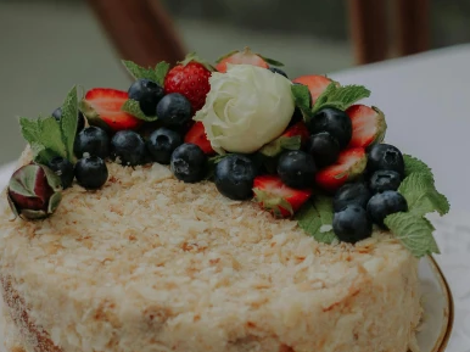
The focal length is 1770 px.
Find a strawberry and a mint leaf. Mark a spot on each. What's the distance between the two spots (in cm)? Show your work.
Strawberry: pixel (279, 196), depth: about 75.8 cm
Mint leaf: pixel (70, 122), depth: about 78.6 cm
Difference in the image plane: about 9.9 cm
Depth difference = 78.6 - 75.8 = 2.8 cm
Total distance = sqrt(difference in the image plane^2 + depth difference^2) = sqrt(9.9^2 + 2.8^2) = 10.3 cm
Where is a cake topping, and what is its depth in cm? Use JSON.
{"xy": [239, 147], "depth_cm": 77.9}
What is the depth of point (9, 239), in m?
0.741
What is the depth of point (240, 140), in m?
0.774
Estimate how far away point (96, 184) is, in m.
0.777
